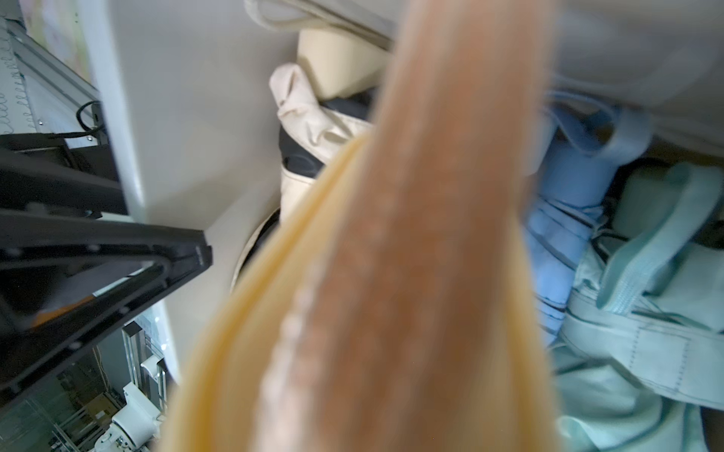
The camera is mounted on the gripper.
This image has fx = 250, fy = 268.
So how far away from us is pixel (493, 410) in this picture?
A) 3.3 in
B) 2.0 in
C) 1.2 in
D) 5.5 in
A)
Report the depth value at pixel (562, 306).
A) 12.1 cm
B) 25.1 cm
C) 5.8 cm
A)
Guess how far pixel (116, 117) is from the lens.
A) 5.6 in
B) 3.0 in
B)
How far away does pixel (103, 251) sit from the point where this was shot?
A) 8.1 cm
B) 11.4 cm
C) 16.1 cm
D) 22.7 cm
A)
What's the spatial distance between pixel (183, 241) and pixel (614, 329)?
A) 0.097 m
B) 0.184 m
B)
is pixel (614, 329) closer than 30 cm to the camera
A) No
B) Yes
B)
